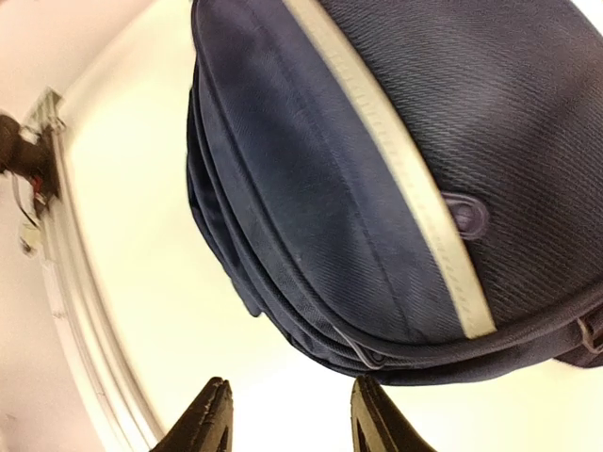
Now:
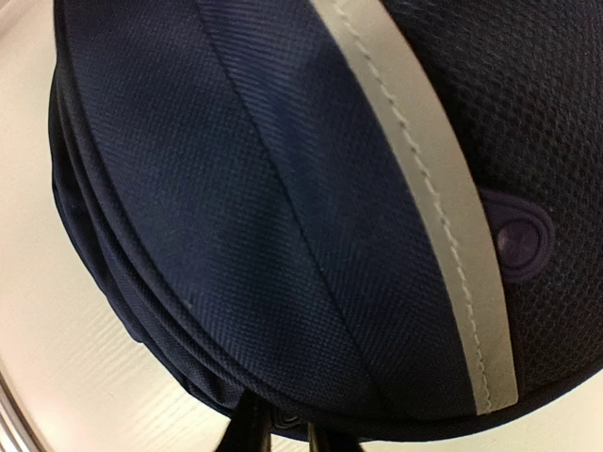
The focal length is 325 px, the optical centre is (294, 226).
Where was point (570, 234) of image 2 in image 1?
[507, 217]
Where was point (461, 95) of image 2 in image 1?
[432, 148]
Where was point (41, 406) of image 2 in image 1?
[156, 375]
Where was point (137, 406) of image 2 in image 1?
[242, 373]
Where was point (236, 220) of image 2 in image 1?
[329, 214]
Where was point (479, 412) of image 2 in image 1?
[469, 336]
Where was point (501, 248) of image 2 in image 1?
[461, 225]
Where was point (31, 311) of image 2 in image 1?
[156, 298]
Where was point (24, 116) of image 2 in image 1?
[145, 142]
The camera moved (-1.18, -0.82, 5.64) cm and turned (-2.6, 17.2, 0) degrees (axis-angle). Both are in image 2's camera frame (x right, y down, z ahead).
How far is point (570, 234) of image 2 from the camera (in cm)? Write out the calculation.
Same point in image 1: (507, 217)
Lens distortion: too large to triangulate
Depth by eye ~ 4.3 cm
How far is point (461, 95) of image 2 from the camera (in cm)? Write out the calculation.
Same point in image 1: (432, 148)
Lens distortion: too large to triangulate
Depth by eye ~ 4.2 cm
